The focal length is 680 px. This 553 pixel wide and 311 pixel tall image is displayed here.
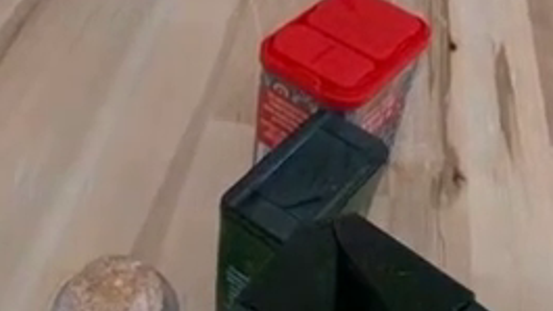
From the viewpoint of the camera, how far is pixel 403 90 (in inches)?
11.39

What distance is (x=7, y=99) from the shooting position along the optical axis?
13.41 inches

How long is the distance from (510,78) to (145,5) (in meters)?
0.22

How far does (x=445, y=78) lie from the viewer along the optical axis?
0.38 meters

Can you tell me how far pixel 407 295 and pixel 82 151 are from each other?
0.878 ft

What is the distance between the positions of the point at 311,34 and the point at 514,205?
5.32 inches

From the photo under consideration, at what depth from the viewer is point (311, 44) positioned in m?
0.26

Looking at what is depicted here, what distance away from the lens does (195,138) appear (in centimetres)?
33.3

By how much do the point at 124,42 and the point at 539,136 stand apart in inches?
9.11

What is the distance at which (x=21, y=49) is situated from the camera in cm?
36.9

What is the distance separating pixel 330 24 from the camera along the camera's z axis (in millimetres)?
271

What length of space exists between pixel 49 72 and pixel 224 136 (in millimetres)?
104

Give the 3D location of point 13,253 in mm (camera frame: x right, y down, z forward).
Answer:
(-110, 41, 279)

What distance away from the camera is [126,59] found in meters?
0.37

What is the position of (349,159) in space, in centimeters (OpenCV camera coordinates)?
(2.3, 0.1, 22.0)

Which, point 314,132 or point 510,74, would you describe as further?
point 510,74

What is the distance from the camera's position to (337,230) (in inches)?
3.89

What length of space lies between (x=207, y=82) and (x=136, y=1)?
0.279ft

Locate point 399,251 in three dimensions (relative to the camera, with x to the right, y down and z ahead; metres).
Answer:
(0.016, 0.013, 0.090)
